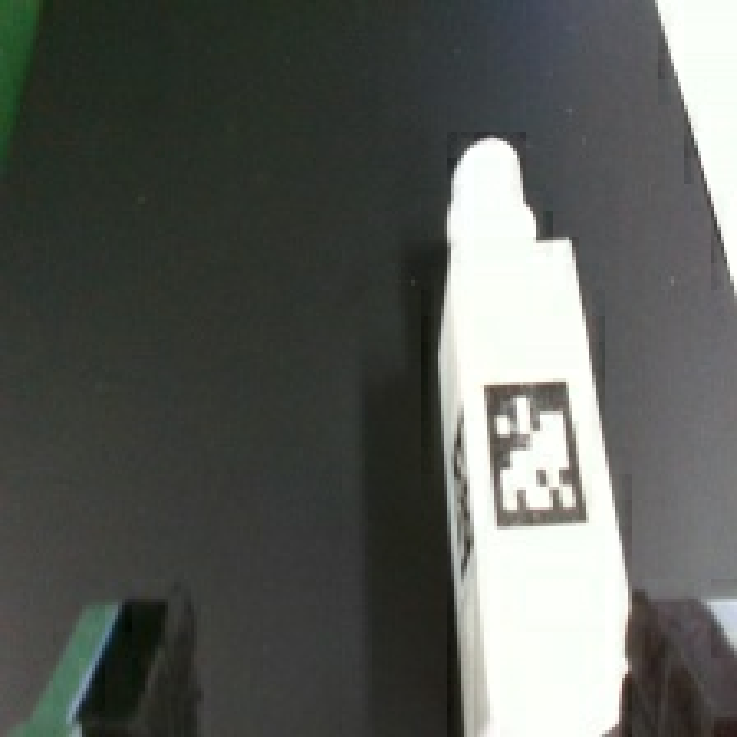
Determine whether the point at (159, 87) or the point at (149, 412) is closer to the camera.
the point at (149, 412)
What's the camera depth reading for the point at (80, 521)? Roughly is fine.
approx. 15 cm
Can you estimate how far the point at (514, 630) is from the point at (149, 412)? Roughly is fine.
approx. 11 cm
